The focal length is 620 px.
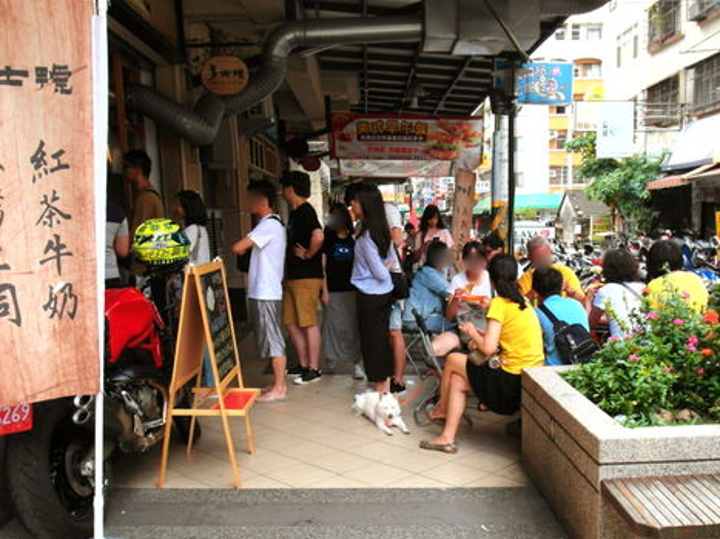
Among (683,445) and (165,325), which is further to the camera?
(165,325)

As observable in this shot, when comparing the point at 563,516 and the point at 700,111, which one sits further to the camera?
the point at 700,111

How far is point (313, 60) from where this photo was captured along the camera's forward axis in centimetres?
1025

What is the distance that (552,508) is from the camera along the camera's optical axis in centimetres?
338

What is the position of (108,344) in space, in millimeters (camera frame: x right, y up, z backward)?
(-1381, -412, -3381)

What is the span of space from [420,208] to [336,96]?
2232cm

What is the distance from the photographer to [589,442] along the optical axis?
279 centimetres

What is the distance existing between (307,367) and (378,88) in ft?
29.5

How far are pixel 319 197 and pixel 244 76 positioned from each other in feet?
48.8

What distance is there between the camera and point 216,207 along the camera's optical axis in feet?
31.3

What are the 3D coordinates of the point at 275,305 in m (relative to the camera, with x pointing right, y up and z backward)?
(-0.76, -0.33, -5.53)

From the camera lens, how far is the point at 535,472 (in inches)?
146

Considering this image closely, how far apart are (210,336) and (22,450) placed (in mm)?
1179

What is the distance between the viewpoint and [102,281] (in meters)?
2.77

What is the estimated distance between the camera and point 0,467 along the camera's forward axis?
3.20 m

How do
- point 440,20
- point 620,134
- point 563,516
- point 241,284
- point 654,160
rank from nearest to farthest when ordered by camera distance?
point 563,516 → point 440,20 → point 241,284 → point 620,134 → point 654,160

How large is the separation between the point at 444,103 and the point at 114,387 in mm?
12470

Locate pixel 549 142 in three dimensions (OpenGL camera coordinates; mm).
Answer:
(12081, 8083, -39547)

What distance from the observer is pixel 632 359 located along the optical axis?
339 centimetres

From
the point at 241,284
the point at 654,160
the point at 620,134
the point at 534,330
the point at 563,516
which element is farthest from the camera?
the point at 654,160

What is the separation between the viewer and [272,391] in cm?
560

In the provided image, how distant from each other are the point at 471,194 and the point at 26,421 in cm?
622

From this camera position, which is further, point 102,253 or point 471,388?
point 471,388
